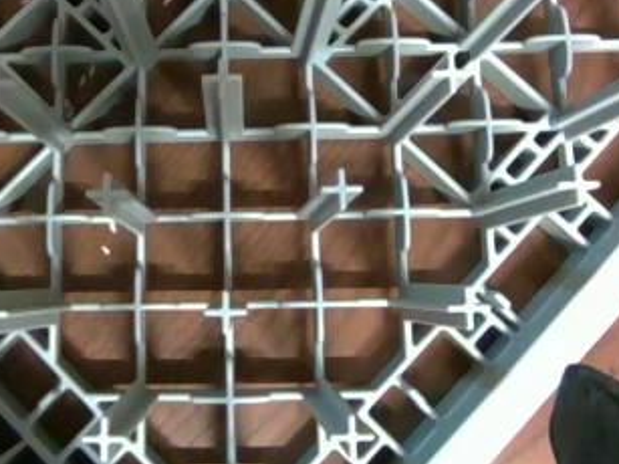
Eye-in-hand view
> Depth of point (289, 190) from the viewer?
30.0cm.
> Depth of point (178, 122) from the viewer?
29.2cm.
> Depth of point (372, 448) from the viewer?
28.2cm.
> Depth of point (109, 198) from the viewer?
22.1cm.
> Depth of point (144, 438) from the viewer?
27.6cm.
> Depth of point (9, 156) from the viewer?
28.1cm.
